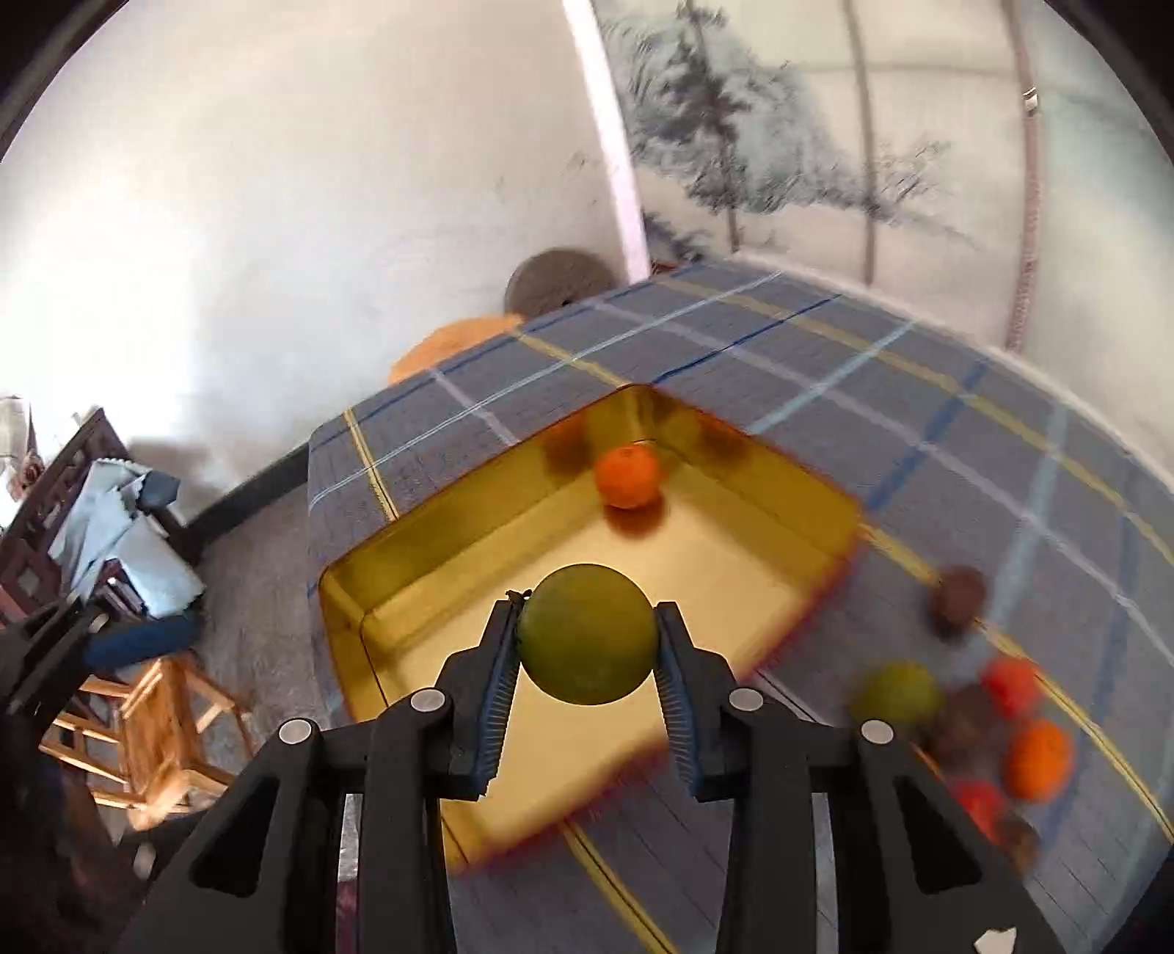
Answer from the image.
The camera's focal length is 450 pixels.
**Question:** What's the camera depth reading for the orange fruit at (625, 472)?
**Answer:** 25.8 centimetres

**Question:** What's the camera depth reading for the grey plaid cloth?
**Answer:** 23.8 centimetres

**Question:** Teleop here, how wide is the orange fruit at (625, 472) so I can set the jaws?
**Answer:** 3.9 centimetres

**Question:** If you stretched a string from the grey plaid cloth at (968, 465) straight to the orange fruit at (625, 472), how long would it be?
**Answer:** 25.4 centimetres

